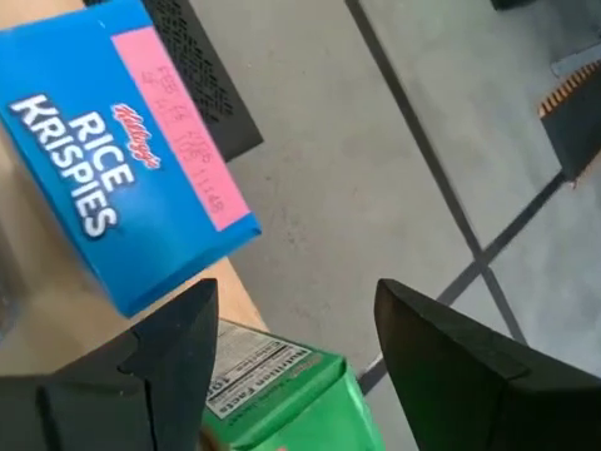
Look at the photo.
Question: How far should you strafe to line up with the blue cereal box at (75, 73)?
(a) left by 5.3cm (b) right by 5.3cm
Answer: a

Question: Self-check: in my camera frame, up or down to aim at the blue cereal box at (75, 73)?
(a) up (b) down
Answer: a

